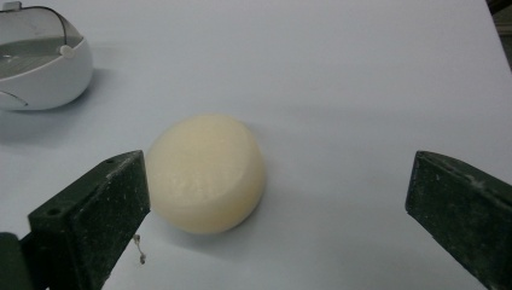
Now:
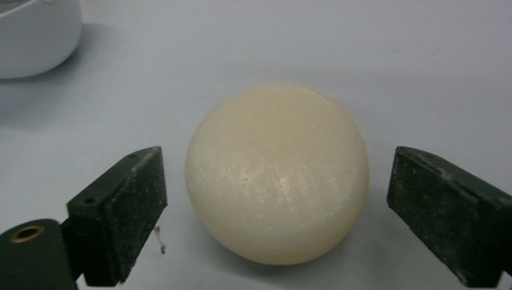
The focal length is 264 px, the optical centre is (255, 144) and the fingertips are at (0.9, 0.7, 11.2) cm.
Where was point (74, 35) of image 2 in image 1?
[86, 79]
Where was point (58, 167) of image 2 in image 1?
[66, 174]
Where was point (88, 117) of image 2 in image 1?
[91, 138]
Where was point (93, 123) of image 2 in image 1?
[94, 142]
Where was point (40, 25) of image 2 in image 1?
[62, 74]
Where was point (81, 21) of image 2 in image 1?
[92, 67]
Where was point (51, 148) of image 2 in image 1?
[62, 160]
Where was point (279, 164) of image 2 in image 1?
[197, 164]
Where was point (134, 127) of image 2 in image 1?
[123, 145]
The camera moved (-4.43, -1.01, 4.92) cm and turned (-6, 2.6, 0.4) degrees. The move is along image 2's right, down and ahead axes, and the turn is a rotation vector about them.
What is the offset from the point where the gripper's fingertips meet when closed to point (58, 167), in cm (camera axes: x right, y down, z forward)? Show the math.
Match in image 1: (66, 174)
Lens distortion: small
Without the rotation = (66, 174) rotated by (6, -2.6, -0.4) degrees = (49, 148)
Shift in y = 148 − 167 = -19 px
Pixels from centre = 148 − 144 = 4 px
Depth = (focal length × move down − pixels from centre × move ahead) / shift = (264 × (-1.01) − 4 × 4.92) / (-19) = (-266.64 − 19.68) / (-19) = -286.32 / (-19) = 15.1 cm
Right of the camera = (x − centre x) × depth / focal length = (58 − 255) × 15.1 / 264 = -11.3 cm
Down from the camera = (y − centre y) × depth / focal length = (167 − 144) × 15.1 / 264 = 1.3 cm
From the fingertips = (right, down, depth) − fingertips = (-11.3, 1.3, 15.1) − (0.9, 0.7, 11.2) = (-12.2, 0.6, 3.9) cm
Would closing now pinch that exact spot? no
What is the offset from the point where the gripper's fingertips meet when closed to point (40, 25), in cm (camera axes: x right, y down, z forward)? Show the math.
Match in image 1: (62, 74)
Lens distortion: small
Without the rotation = (62, 74) rotated by (6, -2.6, -0.4) degrees = (35, 42)
Shift in y = 42 − 25 = 17 px
Pixels from centre = 42 − 144 = -102 px
Depth = (focal length × move down − pixels from centre × move ahead) / shift = (264 × (-1.01) − (-102) × 4.92) / 17 = (-266.64 − (-501.84)) / 17 = 235.2 / 17 = 13.8 cm
Right of the camera ≈ -11.4 cm
Down from the camera ≈ -6.3 cm
From the fingertips = (right, down, depth) − fingertips = (-11.4, -6.3, 13.8) − (0.9, 0.7, 11.2) = (-12.3, -7.0, 2.6) cm
Would closing now pinch that exact spot? no
